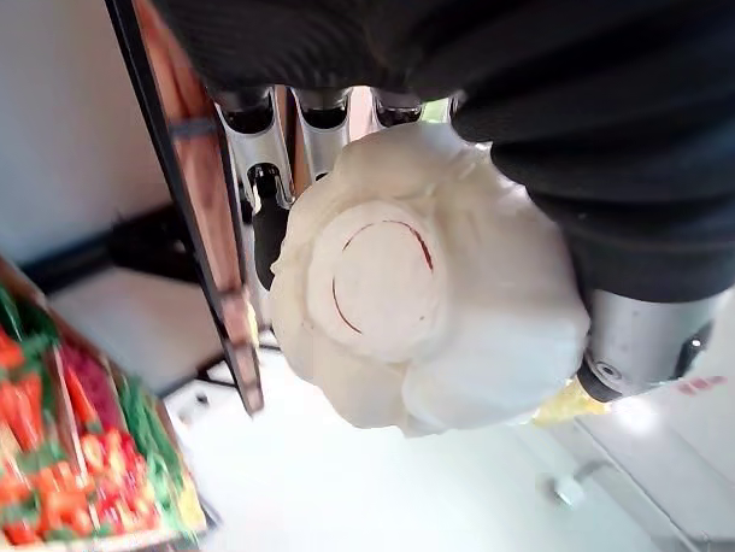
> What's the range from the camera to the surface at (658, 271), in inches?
2.4
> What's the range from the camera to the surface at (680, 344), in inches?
2.8
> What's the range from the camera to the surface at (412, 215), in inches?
3.5
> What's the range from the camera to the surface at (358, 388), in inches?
3.8
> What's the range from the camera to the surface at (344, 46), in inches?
2.7
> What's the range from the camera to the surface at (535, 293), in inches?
3.1
